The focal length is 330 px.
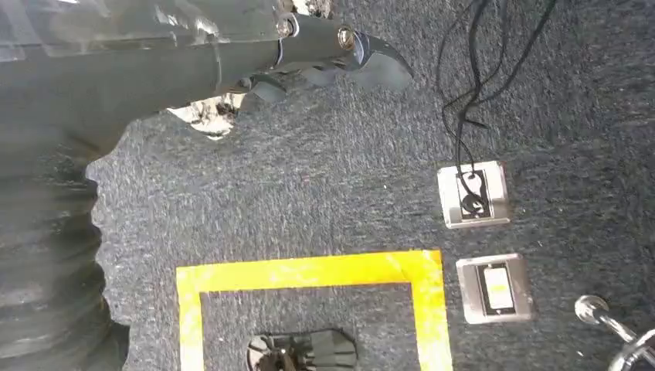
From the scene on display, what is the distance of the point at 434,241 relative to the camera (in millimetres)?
627

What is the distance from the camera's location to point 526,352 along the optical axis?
1.869ft

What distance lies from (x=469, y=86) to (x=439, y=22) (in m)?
0.146

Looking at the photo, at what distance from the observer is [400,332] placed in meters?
0.629

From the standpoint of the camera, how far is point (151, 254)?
79.4 cm

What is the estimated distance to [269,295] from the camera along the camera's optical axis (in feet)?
2.317

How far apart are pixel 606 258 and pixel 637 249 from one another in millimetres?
47

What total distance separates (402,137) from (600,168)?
1.129 ft

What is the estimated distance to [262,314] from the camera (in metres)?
0.708

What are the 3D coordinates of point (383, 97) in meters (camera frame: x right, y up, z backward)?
(0.103, 0.182, -0.677)

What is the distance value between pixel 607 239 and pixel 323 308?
52.2 cm

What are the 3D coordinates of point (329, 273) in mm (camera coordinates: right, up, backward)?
(-7, -176, -675)

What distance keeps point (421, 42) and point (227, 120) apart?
0.413 metres

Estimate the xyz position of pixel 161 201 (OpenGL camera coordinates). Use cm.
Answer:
(-41.5, -3.5, -80.0)

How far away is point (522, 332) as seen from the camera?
57.3 cm

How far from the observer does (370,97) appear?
68.4cm

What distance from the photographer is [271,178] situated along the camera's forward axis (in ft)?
2.390

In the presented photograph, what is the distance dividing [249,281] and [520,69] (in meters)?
0.690
